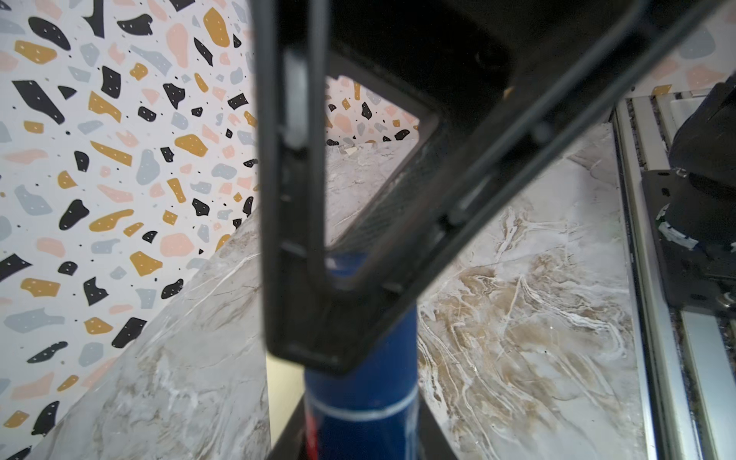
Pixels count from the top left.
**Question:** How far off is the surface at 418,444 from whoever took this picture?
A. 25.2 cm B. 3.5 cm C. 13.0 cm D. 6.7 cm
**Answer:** D. 6.7 cm

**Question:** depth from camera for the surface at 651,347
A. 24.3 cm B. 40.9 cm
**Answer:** A. 24.3 cm

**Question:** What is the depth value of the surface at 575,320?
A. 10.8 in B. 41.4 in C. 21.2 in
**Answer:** A. 10.8 in

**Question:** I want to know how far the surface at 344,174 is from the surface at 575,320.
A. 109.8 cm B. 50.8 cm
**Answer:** B. 50.8 cm

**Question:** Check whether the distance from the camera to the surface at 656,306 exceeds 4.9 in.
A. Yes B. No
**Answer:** A. Yes

